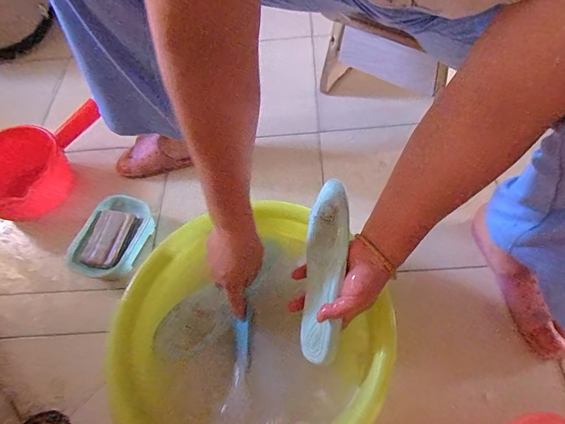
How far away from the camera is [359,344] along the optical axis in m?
0.459

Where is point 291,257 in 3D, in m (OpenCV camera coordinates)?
(0.014, 0.066, 0.532)

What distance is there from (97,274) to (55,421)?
20.5cm

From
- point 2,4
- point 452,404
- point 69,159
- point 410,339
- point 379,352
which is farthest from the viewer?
point 2,4

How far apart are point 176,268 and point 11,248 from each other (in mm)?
392

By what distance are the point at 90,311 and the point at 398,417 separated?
48.5 cm

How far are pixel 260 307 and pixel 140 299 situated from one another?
16.0 centimetres

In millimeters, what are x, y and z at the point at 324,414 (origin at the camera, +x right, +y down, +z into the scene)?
(51, 238, 422)

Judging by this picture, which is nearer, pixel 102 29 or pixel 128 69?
pixel 102 29

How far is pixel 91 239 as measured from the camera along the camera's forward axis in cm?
61.4

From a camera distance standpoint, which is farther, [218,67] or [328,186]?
[328,186]

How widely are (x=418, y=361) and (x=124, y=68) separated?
0.581 metres

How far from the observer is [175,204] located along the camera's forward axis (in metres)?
0.687

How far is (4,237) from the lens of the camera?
0.699 meters

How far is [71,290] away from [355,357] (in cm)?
46.6

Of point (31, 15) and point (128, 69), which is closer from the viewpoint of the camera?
point (128, 69)

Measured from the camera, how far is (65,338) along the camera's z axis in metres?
0.580

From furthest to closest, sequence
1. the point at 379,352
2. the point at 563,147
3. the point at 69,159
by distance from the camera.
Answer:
the point at 69,159 → the point at 379,352 → the point at 563,147

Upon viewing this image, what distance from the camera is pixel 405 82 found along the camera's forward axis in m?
0.645

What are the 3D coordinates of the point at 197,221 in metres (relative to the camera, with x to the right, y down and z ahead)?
(-0.124, 0.013, 0.548)

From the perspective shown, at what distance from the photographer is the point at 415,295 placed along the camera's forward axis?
20.97 inches

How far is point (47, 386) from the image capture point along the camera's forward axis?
557mm

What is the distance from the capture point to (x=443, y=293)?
0.526 meters
